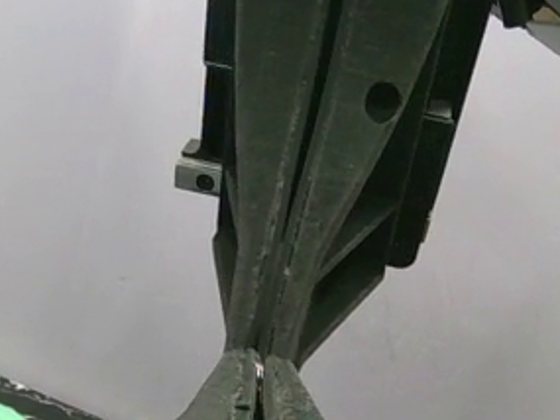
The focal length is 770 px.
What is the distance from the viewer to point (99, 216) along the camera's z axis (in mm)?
846

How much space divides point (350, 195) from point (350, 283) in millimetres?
46

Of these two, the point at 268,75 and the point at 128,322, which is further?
the point at 128,322

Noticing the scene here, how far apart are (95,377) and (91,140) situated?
268 mm

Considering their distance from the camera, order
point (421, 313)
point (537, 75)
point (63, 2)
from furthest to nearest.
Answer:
point (63, 2), point (421, 313), point (537, 75)

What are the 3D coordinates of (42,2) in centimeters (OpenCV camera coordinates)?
(-25.5, -22.1, 84.1)

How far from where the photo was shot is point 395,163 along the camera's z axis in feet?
0.690

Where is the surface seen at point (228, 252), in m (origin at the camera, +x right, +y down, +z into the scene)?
(-0.015, 0.012, 0.220)

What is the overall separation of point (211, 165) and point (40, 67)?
0.671 metres

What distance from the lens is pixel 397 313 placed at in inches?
30.42

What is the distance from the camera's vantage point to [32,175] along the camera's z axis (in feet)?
2.837

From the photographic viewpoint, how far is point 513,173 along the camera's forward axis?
2.401 feet

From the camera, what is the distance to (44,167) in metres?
0.860

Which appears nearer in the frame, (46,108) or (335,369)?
(335,369)

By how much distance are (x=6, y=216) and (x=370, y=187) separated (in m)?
0.747

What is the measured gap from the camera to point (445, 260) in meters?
0.756

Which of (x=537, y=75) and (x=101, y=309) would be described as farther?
(x=101, y=309)

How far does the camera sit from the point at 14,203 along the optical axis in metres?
0.875

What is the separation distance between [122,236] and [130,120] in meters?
0.125

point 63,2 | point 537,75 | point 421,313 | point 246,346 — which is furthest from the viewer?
point 63,2

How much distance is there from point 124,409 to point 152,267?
0.557 ft

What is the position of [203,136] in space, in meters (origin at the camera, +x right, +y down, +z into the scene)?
(-0.024, -0.022, 0.239)

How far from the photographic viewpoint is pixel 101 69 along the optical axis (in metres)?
0.828
